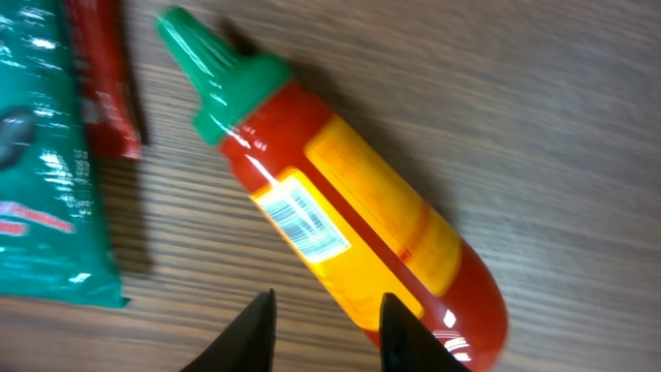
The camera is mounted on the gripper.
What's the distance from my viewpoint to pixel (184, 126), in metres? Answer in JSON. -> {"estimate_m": 0.150}
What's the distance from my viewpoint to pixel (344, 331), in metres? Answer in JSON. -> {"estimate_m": 0.218}
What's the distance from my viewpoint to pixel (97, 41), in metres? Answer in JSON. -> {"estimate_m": 0.123}
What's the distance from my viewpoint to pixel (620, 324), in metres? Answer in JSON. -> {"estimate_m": 0.211}
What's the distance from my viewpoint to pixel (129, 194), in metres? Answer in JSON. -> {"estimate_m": 0.169}
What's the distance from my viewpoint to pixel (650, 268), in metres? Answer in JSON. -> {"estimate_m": 0.187}
